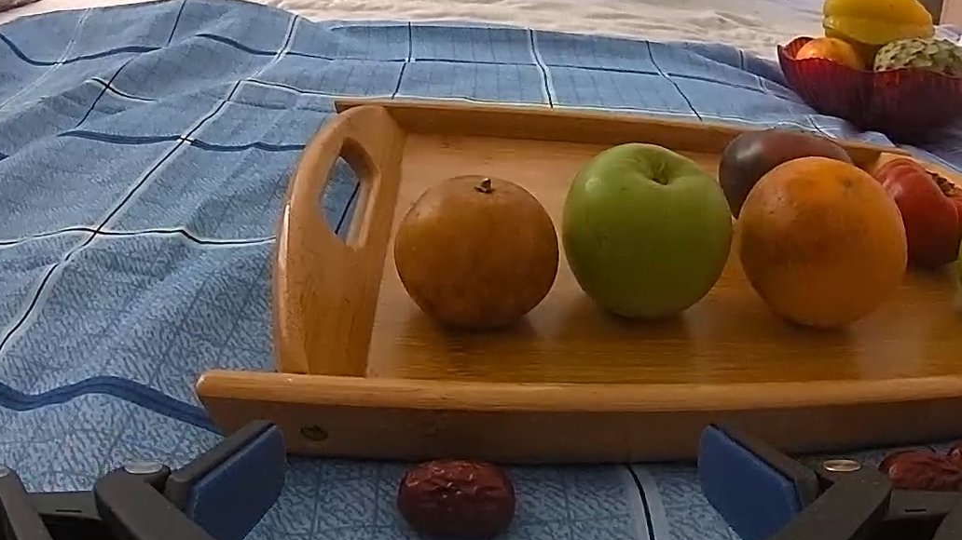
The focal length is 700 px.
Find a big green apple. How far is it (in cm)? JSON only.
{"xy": [647, 242], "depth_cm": 22.3}
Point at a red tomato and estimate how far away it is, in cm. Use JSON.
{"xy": [931, 208], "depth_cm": 29.3}
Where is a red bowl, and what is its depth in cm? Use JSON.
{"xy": [887, 91], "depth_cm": 51.4}
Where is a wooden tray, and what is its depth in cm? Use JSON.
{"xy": [594, 403], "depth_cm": 18.3}
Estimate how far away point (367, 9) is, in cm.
80.9
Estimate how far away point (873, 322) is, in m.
0.260
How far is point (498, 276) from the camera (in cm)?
21.7
